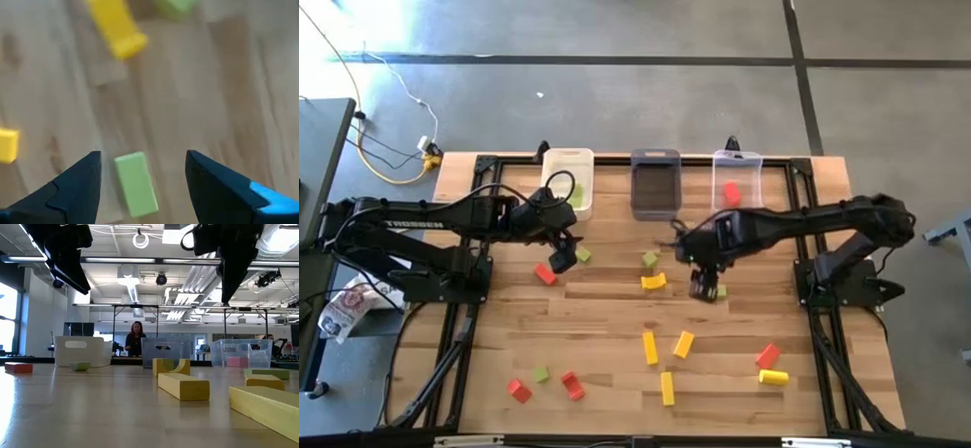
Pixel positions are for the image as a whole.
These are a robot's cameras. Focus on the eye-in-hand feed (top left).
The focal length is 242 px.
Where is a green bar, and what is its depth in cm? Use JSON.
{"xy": [136, 183], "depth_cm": 24.2}
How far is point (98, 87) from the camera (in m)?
0.245
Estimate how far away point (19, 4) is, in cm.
23.7
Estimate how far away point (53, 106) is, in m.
0.248
